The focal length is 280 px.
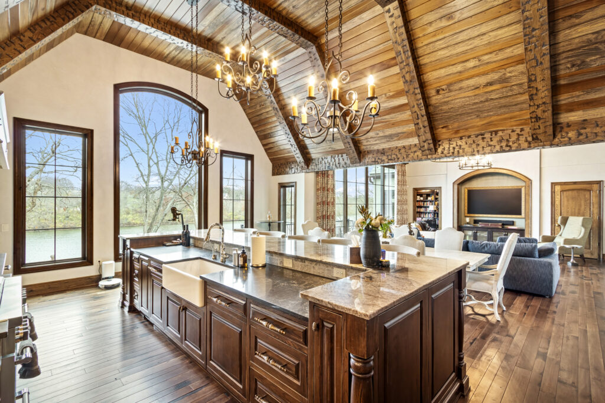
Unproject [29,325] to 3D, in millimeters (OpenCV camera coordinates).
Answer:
(-1640, 745, 1676)

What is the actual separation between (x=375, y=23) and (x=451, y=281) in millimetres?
3730

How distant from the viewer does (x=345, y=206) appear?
8.65m

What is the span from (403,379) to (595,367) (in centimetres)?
232

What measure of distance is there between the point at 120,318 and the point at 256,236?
231cm

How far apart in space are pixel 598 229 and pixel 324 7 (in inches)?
346

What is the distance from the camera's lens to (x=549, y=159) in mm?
7789

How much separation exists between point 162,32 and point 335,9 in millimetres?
2705

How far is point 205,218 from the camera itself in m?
6.27

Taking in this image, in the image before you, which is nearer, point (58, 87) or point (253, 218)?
point (58, 87)

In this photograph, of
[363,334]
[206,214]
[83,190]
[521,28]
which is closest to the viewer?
[363,334]

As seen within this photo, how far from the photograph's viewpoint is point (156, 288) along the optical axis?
2939mm

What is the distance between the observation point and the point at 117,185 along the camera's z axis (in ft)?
16.7

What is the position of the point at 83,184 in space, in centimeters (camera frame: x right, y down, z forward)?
(-377, -30, 481)

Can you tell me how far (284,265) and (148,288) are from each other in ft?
5.70

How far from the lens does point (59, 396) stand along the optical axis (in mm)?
2084

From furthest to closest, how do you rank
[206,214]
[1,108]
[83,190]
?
[206,214]
[83,190]
[1,108]

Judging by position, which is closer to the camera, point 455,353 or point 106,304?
point 455,353

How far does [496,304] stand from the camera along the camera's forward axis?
3424mm

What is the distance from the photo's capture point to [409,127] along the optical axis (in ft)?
16.2

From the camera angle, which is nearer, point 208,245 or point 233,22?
point 208,245

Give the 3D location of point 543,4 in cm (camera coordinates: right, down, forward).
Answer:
(253, -207, 292)

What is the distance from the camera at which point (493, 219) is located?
914 cm
